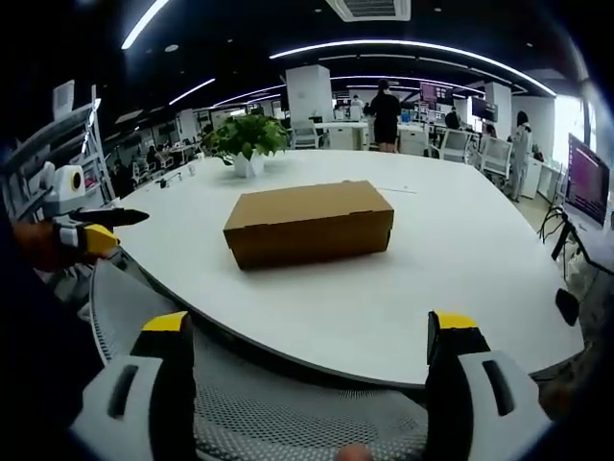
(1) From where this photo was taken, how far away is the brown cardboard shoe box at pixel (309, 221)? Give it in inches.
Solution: 12.9 in
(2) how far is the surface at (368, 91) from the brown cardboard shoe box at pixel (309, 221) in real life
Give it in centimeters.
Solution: 662.3 cm
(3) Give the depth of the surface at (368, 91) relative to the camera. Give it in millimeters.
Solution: 5069 mm
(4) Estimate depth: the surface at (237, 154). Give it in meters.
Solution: 0.803 m
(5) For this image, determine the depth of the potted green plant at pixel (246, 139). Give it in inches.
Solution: 29.9 in
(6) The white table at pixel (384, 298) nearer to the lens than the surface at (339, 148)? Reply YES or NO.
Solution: YES
